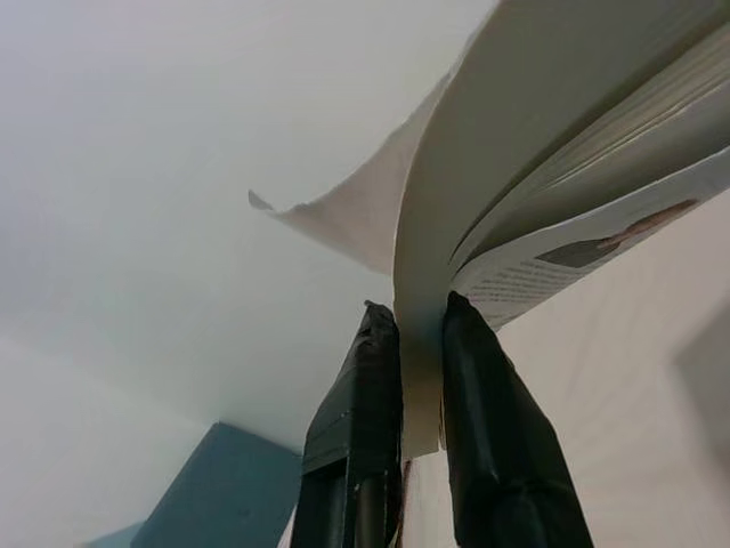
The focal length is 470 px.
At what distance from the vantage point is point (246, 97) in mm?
843

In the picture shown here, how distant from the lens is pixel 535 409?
0.070 metres

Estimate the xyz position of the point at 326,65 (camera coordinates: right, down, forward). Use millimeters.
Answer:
(-75, -362, 808)

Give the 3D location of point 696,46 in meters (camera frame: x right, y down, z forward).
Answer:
(0.052, -0.037, 0.075)

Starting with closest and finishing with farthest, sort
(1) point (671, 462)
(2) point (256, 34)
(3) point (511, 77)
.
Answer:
(3) point (511, 77), (1) point (671, 462), (2) point (256, 34)

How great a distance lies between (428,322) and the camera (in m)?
0.091

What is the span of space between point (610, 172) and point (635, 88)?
1.8 cm

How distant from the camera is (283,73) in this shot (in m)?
0.820

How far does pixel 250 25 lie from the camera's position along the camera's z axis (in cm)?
79.5

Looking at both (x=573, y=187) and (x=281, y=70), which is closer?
(x=573, y=187)

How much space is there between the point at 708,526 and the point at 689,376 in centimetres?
7.3

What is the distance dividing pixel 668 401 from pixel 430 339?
22.4 cm

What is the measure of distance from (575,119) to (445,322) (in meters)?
0.041

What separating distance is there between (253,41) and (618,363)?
769 millimetres

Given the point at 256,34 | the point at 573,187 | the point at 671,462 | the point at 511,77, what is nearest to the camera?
the point at 511,77

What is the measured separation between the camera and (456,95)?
6.4cm

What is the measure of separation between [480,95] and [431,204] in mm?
18

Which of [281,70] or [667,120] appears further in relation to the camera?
[281,70]

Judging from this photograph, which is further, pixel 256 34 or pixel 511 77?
pixel 256 34

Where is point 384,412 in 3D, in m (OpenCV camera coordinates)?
(0.002, 0.020, 0.068)

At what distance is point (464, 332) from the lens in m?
0.082

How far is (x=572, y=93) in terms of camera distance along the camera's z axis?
71 mm

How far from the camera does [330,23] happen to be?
2.568 ft
